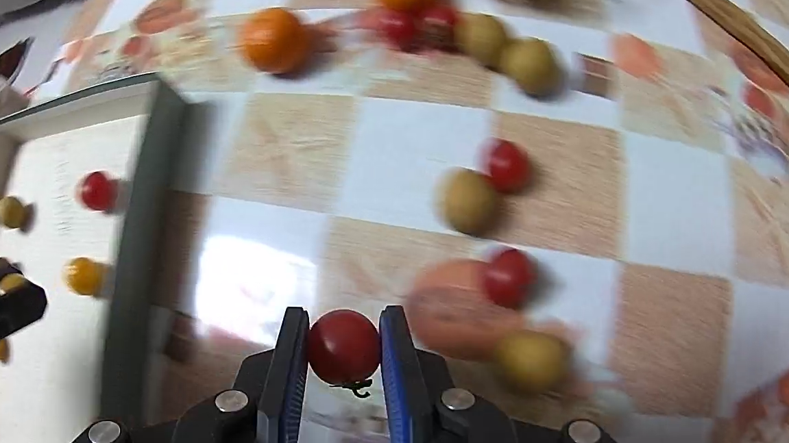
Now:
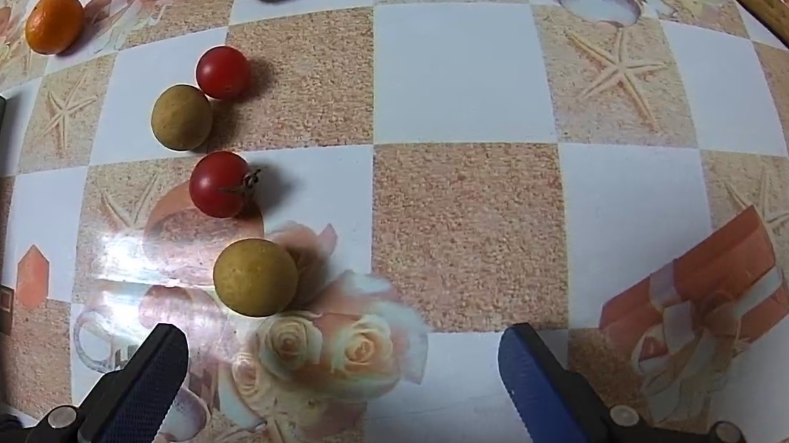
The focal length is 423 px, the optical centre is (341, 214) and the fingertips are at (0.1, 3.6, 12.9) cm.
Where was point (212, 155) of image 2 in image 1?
[506, 251]
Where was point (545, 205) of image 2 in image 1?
[717, 326]
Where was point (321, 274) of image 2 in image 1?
[568, 362]
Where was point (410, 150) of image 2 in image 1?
[643, 270]
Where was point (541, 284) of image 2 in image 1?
[704, 383]
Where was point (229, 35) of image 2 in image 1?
[499, 122]
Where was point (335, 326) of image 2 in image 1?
[570, 404]
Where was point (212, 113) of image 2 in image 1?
[495, 203]
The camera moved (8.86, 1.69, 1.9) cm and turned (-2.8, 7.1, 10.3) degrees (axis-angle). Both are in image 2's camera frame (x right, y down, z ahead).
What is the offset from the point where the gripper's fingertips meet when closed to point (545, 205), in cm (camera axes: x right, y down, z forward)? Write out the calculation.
Same point in image 1: (717, 326)
Lens distortion: too large to triangulate
Estimated depth ≈ 13.0 cm
Right of the camera ≈ 6.9 cm
Down from the camera ≈ -0.3 cm
Offset = (right, down, depth) − fingertips = (6.9, -0.3, 13.0) − (0.1, 3.6, 12.9) = (6.8, -3.9, 0.1) cm
Between the fingers? no
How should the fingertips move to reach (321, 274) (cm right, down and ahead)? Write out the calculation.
Same point in image 1: (568, 362)
Lens distortion: too large to triangulate
Estimated depth ≈ 14.0 cm
Right of the camera = (x − centre x) × depth / focal length = (321 − 341) × 14.0 / 423 = -0.7 cm
Down from the camera = (y − centre y) × depth / focal length = (274 − 214) × 14.0 / 423 = 2.0 cm
Offset = (right, down, depth) − fingertips = (-0.7, 2.0, 14.0) − (0.1, 3.6, 12.9) = (-0.8, -1.6, 1.1) cm
Between the fingers? maybe
